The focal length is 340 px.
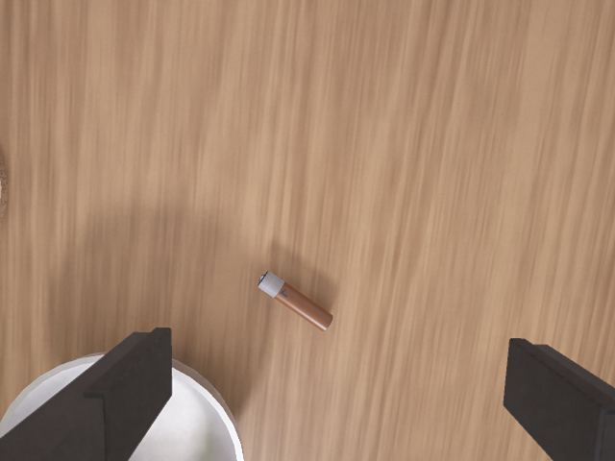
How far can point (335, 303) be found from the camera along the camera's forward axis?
19.5cm

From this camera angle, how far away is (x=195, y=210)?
0.613ft

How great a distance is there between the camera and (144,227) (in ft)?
0.61

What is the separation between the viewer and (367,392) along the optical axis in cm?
20.1

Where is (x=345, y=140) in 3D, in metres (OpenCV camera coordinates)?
(0.020, -0.048, 0.185)

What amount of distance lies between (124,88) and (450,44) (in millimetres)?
172

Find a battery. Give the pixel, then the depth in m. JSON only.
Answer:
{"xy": [295, 301], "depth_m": 0.183}

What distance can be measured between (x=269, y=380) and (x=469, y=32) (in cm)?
22.0

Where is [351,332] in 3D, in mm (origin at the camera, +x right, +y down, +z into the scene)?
(25, 59, 197)

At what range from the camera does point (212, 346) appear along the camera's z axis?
7.69 inches

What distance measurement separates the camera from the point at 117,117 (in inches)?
7.10

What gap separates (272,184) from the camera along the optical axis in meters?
0.19

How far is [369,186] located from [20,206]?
7.39 inches

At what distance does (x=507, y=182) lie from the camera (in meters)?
0.19

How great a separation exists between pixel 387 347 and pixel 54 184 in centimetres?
20.4
